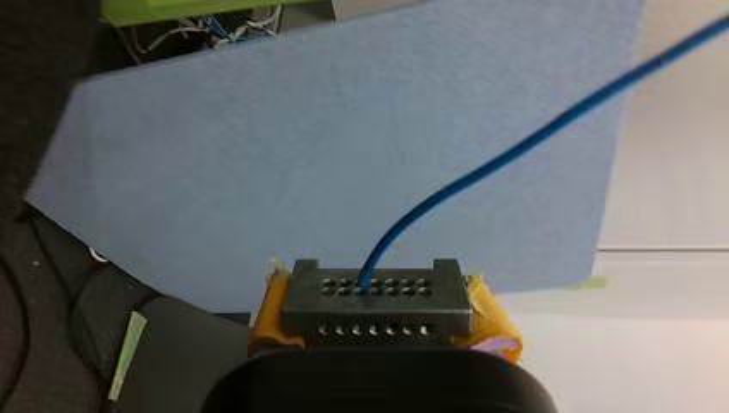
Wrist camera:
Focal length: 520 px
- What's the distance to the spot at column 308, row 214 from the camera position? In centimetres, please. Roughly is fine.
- 62 centimetres.
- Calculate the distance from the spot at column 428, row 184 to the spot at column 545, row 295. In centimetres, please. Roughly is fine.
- 41 centimetres.
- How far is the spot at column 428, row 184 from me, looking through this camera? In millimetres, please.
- 586 millimetres.
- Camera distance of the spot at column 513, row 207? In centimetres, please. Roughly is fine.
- 63 centimetres.
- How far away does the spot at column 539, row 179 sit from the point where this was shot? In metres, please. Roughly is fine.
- 0.59 metres.
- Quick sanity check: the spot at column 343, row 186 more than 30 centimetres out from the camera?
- Yep.
